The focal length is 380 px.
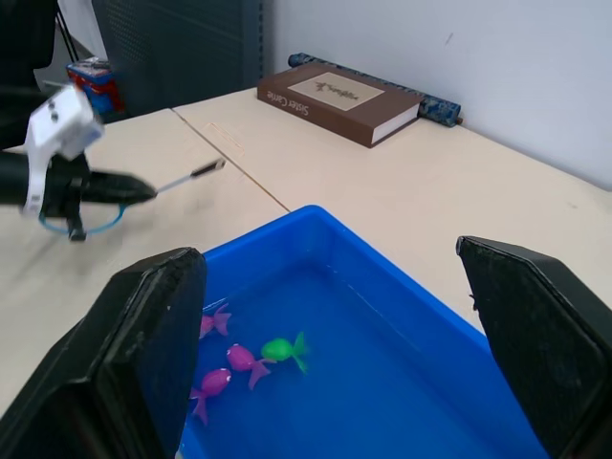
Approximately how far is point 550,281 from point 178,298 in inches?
2.75

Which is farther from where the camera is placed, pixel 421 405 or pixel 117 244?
pixel 117 244

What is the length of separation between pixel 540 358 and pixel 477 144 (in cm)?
62.7

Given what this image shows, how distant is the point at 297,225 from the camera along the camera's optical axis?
0.324 metres

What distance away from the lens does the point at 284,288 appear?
0.346 m

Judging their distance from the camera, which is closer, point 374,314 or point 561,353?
point 561,353

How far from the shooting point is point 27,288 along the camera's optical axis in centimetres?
35.0

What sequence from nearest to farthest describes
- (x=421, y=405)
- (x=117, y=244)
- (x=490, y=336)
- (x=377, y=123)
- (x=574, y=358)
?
1. (x=574, y=358)
2. (x=490, y=336)
3. (x=421, y=405)
4. (x=117, y=244)
5. (x=377, y=123)

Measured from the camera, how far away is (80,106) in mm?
272

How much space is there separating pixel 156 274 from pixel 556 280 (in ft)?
0.243

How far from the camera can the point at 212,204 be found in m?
0.463

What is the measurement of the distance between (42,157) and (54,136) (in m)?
0.022

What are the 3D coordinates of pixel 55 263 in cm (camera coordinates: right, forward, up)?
(-25.4, 37.5, -3.7)

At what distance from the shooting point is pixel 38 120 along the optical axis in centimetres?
28.4

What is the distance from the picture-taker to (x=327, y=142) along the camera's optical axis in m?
0.602

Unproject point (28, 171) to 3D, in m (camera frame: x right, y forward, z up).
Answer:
(-0.220, 0.291, 0.044)

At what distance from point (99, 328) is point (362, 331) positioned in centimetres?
28.1

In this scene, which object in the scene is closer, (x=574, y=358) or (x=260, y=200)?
(x=574, y=358)

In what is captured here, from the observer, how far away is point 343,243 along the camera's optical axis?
31.9 centimetres

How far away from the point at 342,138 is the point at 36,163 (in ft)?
1.438

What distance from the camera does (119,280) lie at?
70mm

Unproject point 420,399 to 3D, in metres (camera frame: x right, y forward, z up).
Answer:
(0.084, 0.276, -0.128)

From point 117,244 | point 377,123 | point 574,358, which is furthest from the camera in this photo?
point 377,123
